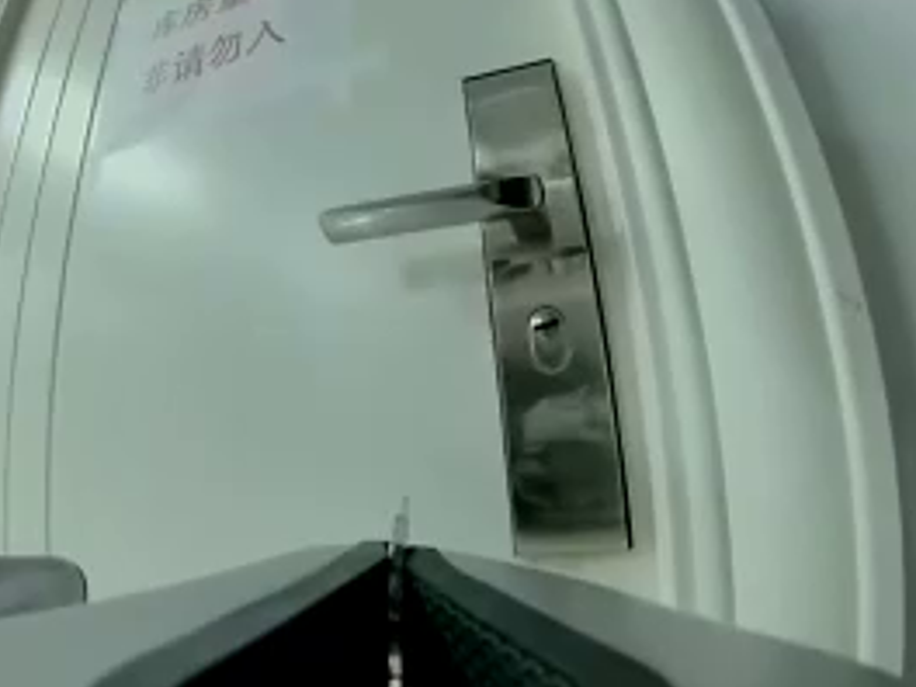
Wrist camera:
**Question:** Width across the lock plate, please. (Unit: cm)
**Answer:** 6.5cm

**Question:** How far does the handle lie from the point of view of this shot, in cm?
**Answer:** 28.8cm

